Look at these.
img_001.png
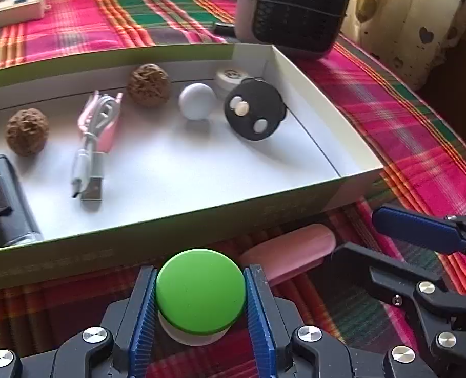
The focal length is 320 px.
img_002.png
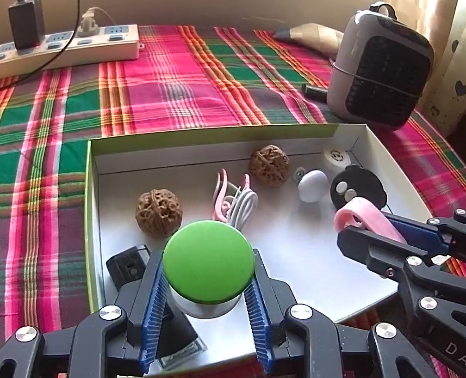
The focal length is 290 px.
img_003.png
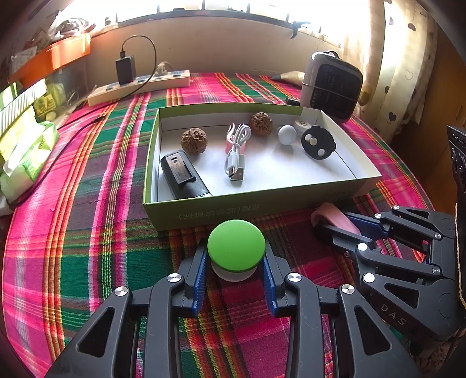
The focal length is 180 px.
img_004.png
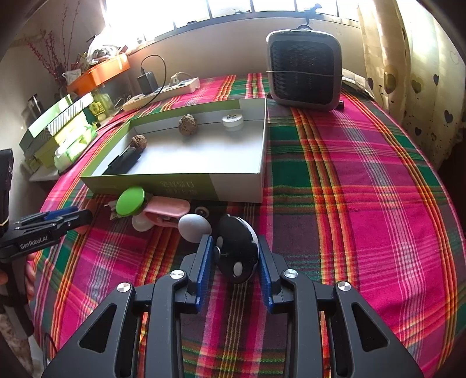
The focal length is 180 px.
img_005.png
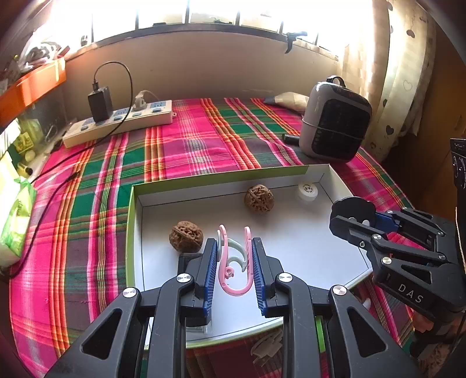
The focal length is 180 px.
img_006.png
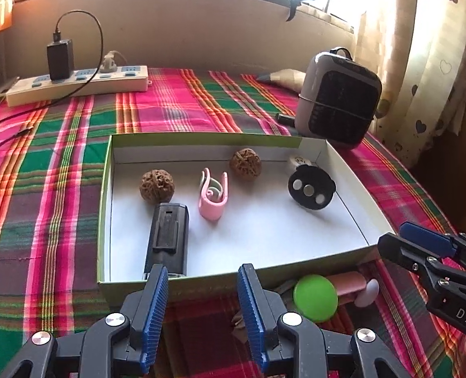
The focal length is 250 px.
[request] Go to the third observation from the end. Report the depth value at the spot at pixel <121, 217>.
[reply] 17.2 centimetres
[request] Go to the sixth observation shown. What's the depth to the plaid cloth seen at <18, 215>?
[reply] 15.8 centimetres
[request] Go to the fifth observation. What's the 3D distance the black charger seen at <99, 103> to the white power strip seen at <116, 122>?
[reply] 6.0 centimetres
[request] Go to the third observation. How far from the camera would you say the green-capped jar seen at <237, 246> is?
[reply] 10.0 centimetres
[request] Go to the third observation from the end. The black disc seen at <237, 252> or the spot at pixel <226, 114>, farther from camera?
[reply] the spot at pixel <226, 114>
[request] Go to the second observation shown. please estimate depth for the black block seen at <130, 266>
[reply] 13.7 centimetres
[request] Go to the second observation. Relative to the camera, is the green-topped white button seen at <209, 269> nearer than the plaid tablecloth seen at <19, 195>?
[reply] yes
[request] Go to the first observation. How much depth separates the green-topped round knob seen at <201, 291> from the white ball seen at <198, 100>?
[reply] 10.5 centimetres
